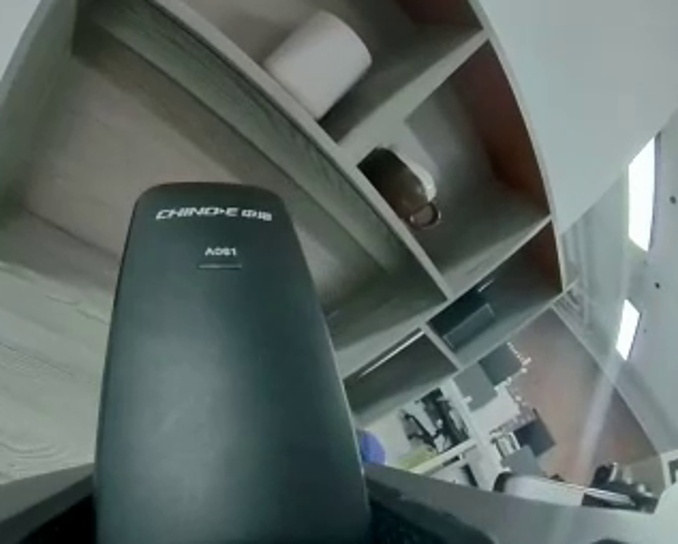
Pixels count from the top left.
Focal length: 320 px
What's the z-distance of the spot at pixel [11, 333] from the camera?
8.2 inches.
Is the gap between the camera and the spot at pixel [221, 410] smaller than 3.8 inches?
Yes.
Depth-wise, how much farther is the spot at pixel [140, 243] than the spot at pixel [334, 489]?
0.9 inches.
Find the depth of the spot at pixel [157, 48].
11.3 inches.
